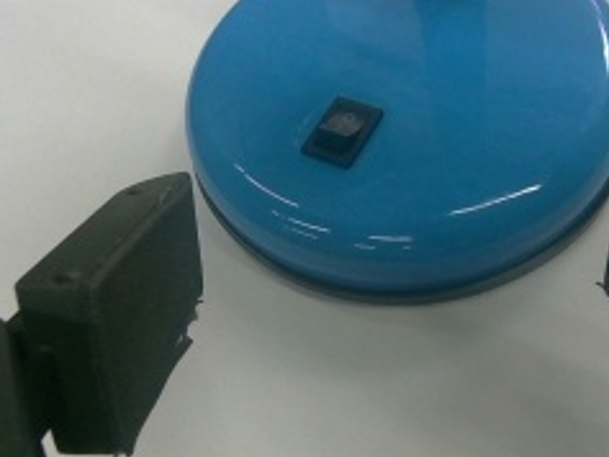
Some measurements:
Give the depth of the black rocker switch seen at (x=343, y=132) relative to the camera. I need it in inches.
6.0 inches

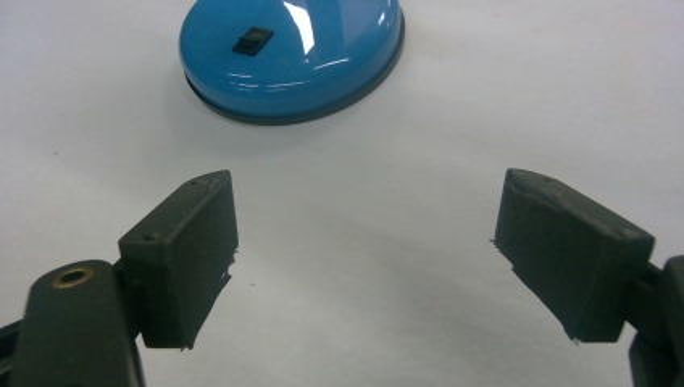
Give the depth of the small black switch seen at (x=252, y=39) relative to the camera. I need it in inches.
7.7 inches

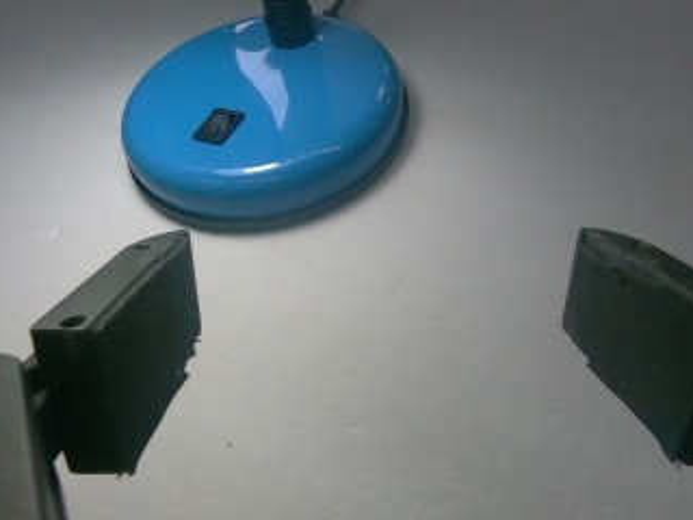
Give the depth of the small black switch seen at (x=219, y=124) relative to the camera. I need it in inches.
8.1 inches

